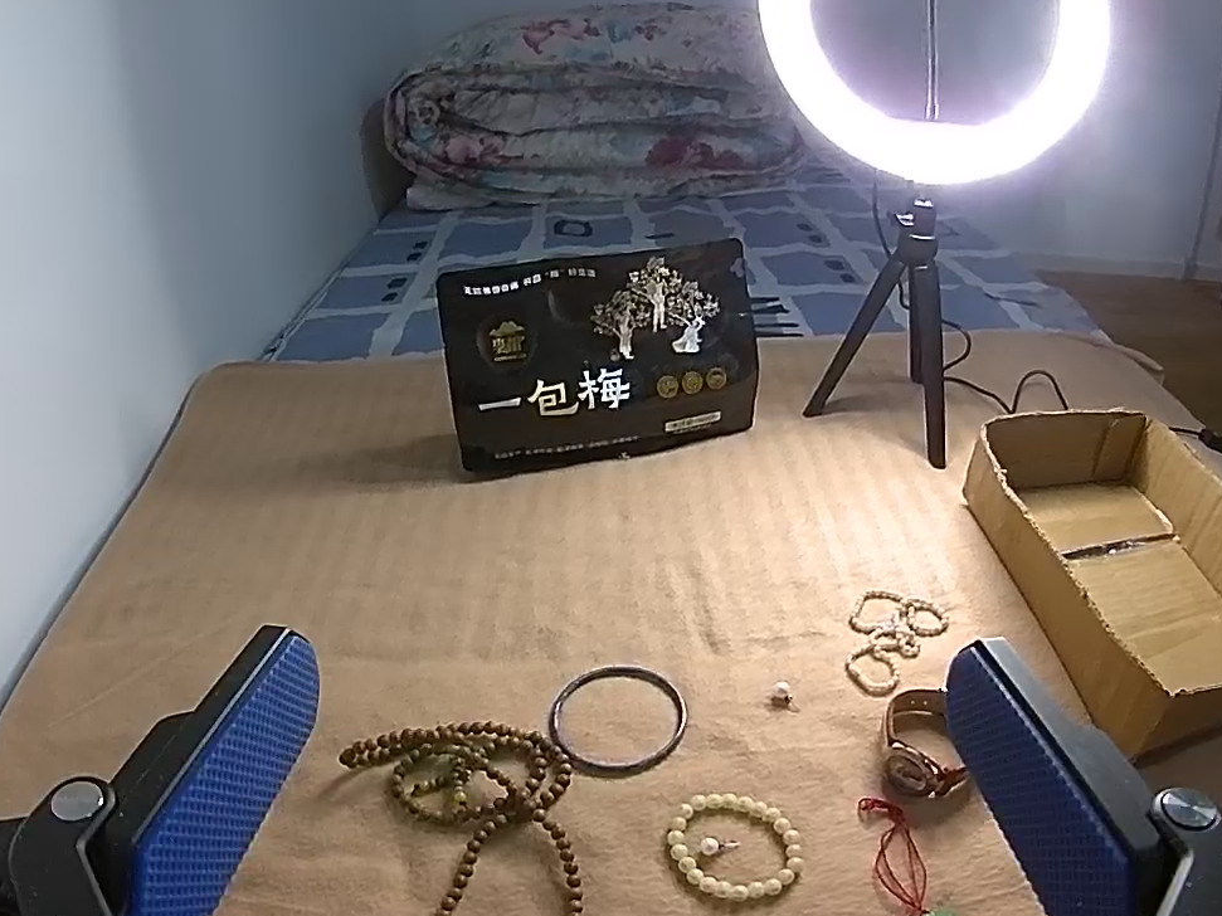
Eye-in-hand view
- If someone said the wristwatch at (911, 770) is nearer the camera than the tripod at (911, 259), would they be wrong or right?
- Right
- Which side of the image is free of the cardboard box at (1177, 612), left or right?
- Left
